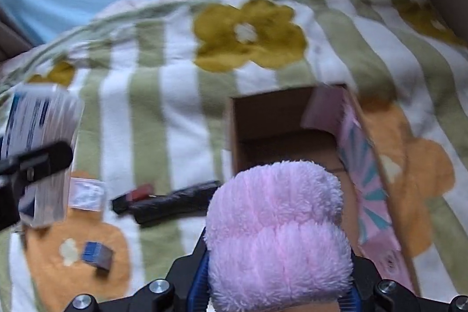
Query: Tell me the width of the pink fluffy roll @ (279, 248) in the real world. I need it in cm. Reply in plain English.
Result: The pink fluffy roll @ (279, 248) is approximately 5 centimetres in width.
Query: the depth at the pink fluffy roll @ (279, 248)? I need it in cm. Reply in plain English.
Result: From the lens, the pink fluffy roll @ (279, 248) is about 9 centimetres away.
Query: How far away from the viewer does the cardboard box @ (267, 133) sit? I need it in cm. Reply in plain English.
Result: The range from the camera to the cardboard box @ (267, 133) is 42 centimetres.
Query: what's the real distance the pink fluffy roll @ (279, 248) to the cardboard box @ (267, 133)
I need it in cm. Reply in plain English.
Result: The segment joining the pink fluffy roll @ (279, 248) and the cardboard box @ (267, 133) has a length of 34 centimetres.
